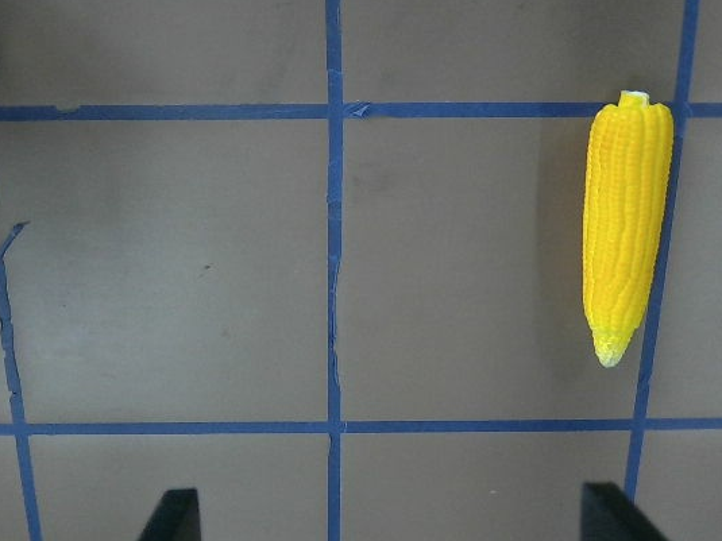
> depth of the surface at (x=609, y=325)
About 434 mm.
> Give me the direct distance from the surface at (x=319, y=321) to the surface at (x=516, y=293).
About 148 mm.
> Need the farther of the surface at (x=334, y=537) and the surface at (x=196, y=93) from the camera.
The surface at (x=334, y=537).
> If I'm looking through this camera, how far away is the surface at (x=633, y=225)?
About 408 mm.
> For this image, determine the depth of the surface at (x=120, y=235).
About 444 mm.
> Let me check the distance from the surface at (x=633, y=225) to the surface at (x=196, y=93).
About 303 mm.
